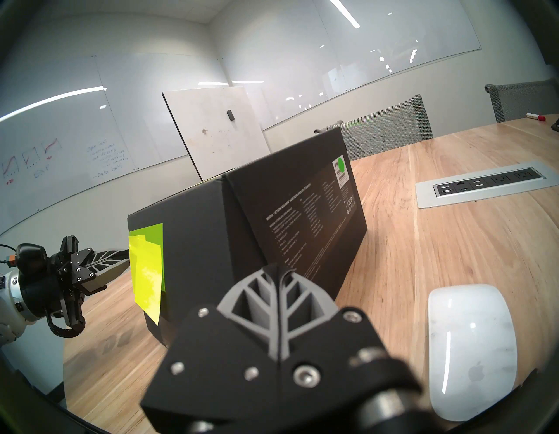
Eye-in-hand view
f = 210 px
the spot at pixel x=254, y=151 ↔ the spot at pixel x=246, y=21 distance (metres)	1.739
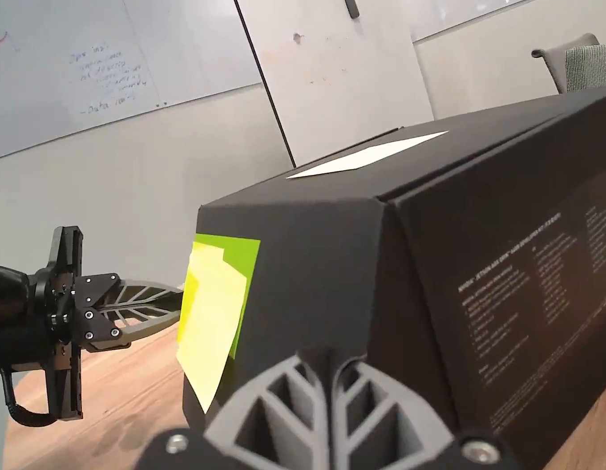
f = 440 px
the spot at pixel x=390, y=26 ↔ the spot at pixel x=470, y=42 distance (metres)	0.520
